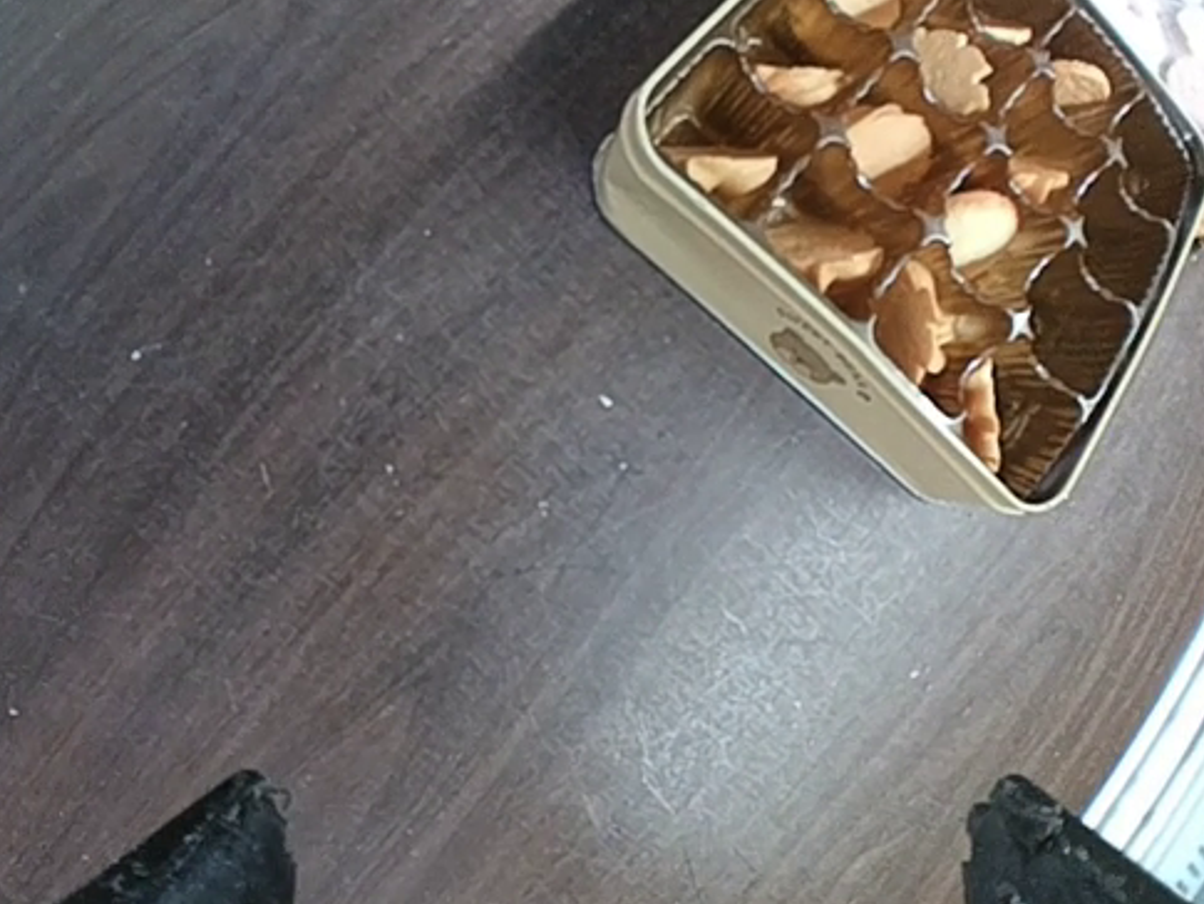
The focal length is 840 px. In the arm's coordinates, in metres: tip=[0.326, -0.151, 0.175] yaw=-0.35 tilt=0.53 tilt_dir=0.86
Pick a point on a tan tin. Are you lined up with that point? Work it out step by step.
Tan tin: at (1058, 314)
Spot straight below the gripper: (521, 608)
Error right in the picture ≈ 0.185 m
Error up in the picture ≈ 0.097 m
Picture right, in the arm's axes = (cos(yaw), sin(yaw)) = (cos(-0.35), sin(-0.35)) = (0.939, -0.343)
Picture up, in the arm's axes = (-sin(yaw), cos(yaw)) = (0.343, 0.939)
Move = error right × picture right + error up × picture up = 0.185 × (0.939, -0.343) + 0.097 × (0.343, 0.939) = (0.207, 0.028) m
Goal = tip + move = (0.326, -0.151) + (0.207, 0.028) = (0.533, -0.123) m
Length of the move = √(0.207² + 0.028²) = 0.209 m
Lined up (within 0.02 m)? 0.209 ≥ 0.02, so no
